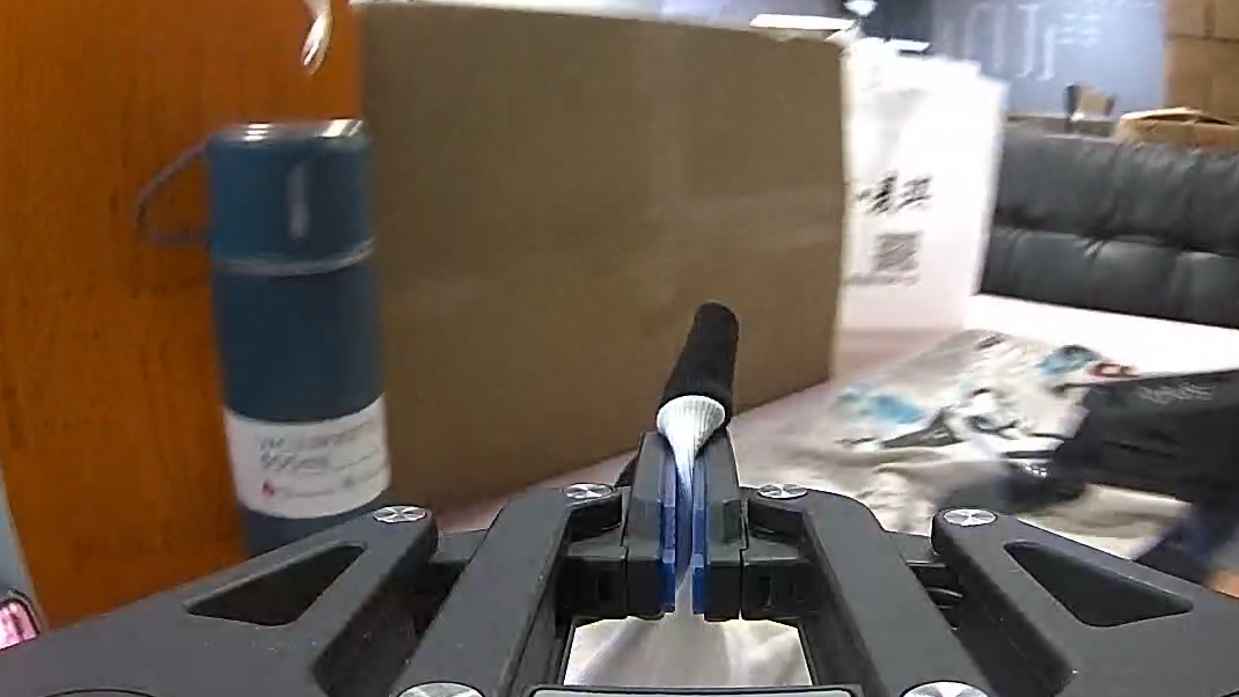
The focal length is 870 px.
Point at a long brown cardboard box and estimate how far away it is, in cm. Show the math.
Pixel: (574, 178)
Edges: (598, 16), (618, 451)
Span in pixels = √((618 - 598)² + (451 - 16)²) = 435 px
Actual span ≈ 28.4 cm
Depth = focal length × actual span / span in pixels = 870 × 28.4 / 435 = 56.8 cm
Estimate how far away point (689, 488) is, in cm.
11.3
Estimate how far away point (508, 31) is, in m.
0.470
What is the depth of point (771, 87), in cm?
63.3
